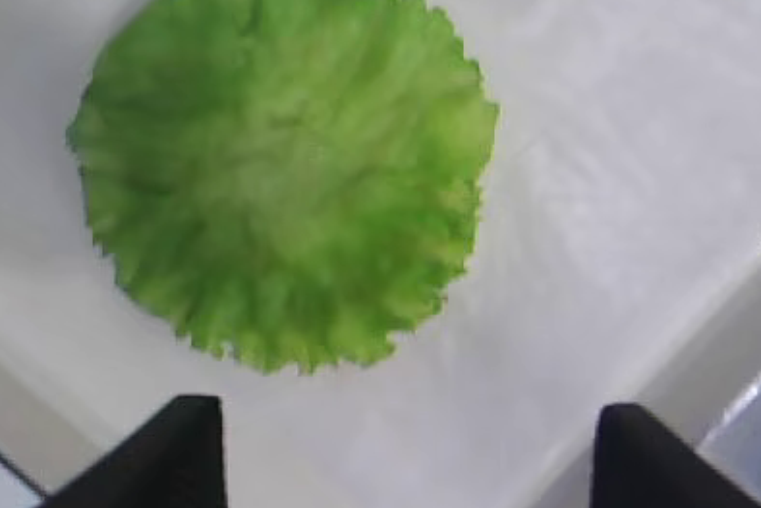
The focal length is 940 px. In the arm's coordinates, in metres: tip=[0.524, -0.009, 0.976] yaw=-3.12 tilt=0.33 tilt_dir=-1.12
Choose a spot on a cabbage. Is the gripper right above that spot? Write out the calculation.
Cabbage: pixel (282, 130)
Where the gripper would land: (490, 296)
Gap right in the image ≈ -0.057 m
Gap up in the image ≈ 0.047 m
Image right, in the arm's axes = (cos(yaw), sin(yaw)) = (cos(-3.12), sin(-3.12)) = (-1.000, -0.022)
Image up, in the arm's axes = (-sin(yaw), cos(yaw)) = (0.022, -1.000)
Move = gap right × image right + gap up × image up = -0.057 × (-1.000, -0.022) + 0.047 × (0.022, -1.000) = (0.058, -0.046) m
Goal = tip + move = (0.524, -0.009) + (0.058, -0.046) = (0.582, -0.055) m
Distance to move = √(0.058² + (-0.046)²) = 0.074 m
Lined up (within 0.02 m)? 0.074 ≥ 0.02, so no
